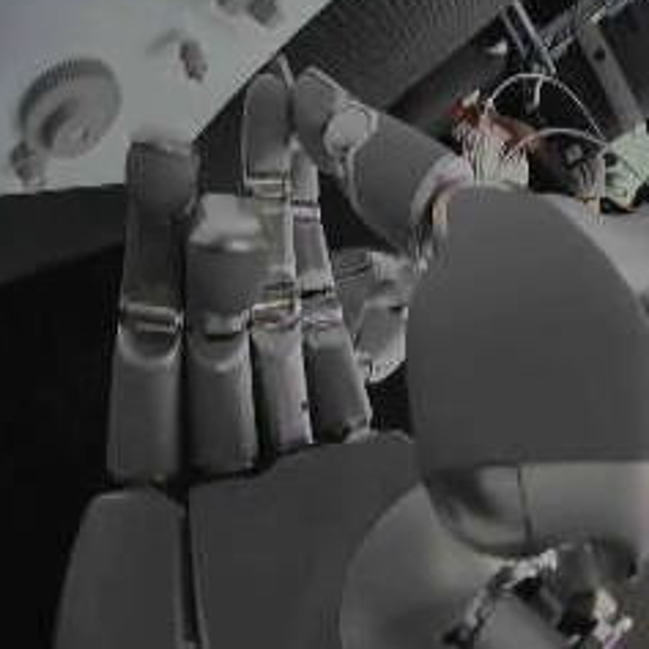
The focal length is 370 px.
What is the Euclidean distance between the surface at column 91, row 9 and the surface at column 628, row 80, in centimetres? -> 142.7 centimetres
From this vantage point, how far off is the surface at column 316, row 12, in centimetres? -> 24.8 centimetres
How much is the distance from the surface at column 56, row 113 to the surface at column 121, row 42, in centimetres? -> 4.9 centimetres
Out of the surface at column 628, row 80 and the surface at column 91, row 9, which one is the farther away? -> the surface at column 628, row 80
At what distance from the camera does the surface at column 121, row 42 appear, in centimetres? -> 16.2 centimetres
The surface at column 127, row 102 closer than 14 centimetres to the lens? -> no
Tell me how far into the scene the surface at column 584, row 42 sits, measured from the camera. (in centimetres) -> 84.5 centimetres
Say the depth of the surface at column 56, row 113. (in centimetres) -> 15.9 centimetres
